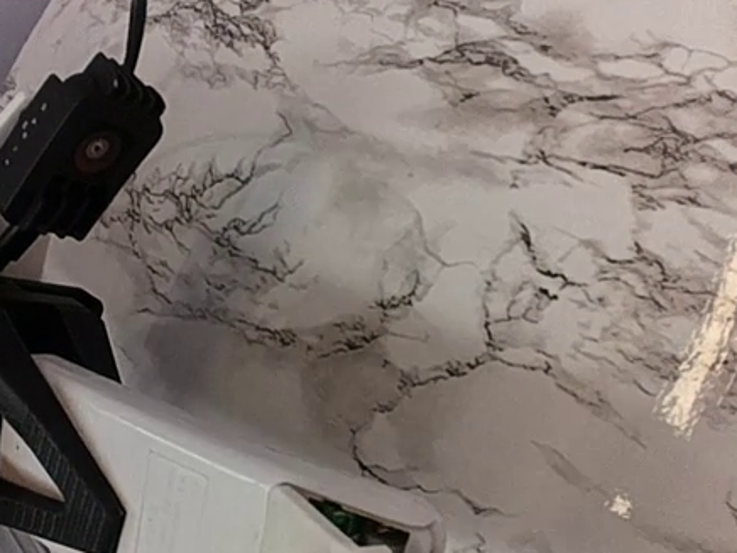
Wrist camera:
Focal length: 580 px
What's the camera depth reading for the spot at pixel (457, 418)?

Approx. 18.6 cm

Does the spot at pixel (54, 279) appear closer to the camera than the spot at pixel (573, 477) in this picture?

Nope

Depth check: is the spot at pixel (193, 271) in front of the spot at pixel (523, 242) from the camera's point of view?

Nope

